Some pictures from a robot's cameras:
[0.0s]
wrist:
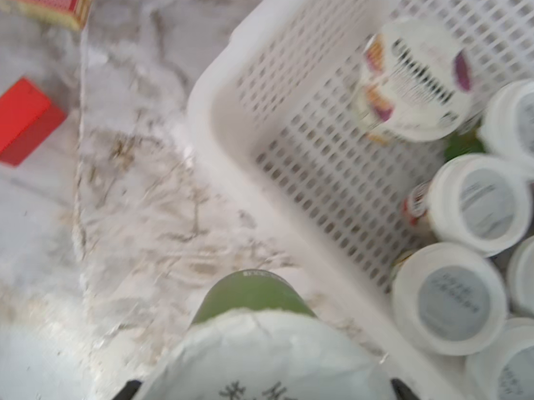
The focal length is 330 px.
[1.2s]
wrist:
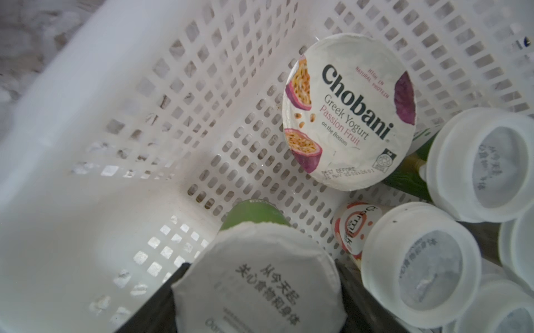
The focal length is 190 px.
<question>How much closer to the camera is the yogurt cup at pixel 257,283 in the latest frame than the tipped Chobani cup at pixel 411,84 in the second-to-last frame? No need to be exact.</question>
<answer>18 centimeters</answer>
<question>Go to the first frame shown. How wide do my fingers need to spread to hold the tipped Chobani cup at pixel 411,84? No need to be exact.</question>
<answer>9 centimeters</answer>
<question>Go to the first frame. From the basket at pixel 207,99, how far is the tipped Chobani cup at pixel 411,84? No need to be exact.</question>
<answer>17 centimeters</answer>
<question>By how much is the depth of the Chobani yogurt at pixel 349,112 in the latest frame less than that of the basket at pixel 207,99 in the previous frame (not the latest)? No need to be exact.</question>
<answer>7 centimeters</answer>
